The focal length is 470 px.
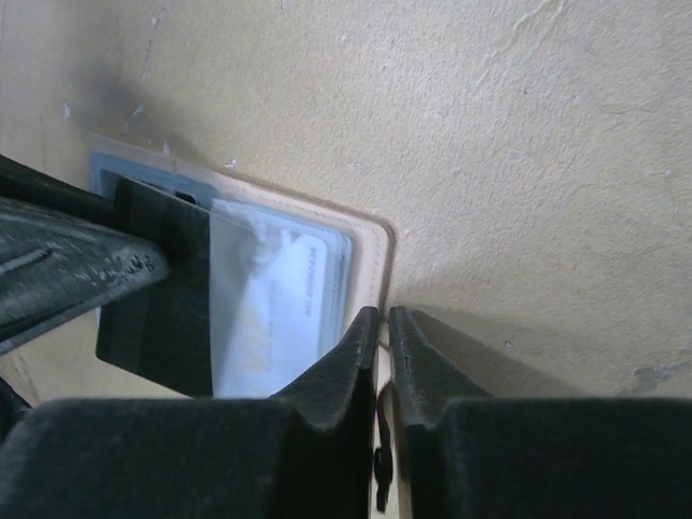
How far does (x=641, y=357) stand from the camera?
112 mm

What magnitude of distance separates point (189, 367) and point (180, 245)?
0.06 metres

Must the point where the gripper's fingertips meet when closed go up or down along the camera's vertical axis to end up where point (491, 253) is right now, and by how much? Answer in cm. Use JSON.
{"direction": "up", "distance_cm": 1.9}

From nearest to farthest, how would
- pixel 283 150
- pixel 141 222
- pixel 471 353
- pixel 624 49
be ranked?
pixel 624 49, pixel 471 353, pixel 283 150, pixel 141 222

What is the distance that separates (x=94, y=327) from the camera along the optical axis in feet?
0.89

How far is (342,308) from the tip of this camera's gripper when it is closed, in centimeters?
1.7

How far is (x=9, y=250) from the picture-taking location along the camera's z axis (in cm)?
15.3

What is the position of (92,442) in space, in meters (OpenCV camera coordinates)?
(-0.017, 0.013, 0.034)

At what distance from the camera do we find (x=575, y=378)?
0.12 metres

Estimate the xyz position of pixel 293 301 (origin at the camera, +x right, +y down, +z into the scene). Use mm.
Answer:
(-18, 15, 170)

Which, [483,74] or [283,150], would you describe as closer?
[483,74]

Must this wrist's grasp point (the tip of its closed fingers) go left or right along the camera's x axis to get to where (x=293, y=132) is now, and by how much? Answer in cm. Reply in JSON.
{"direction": "left", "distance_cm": 2.9}

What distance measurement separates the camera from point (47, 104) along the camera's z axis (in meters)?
0.24

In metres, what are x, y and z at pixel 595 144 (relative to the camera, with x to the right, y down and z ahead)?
(0.060, -0.028, 0.107)

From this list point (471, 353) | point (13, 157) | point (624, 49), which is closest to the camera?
point (624, 49)

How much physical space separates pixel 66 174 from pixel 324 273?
16.3 cm

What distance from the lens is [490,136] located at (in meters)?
0.12

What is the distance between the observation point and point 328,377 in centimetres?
8.9

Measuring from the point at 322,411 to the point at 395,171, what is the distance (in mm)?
87

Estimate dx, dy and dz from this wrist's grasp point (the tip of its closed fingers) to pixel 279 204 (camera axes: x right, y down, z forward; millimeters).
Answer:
(-35, -37, 19)

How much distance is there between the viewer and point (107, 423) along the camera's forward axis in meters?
0.03

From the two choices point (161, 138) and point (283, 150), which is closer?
point (283, 150)

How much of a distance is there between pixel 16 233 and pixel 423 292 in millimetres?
126

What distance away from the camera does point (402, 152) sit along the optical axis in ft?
0.45

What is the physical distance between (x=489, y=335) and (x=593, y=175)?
0.05 metres
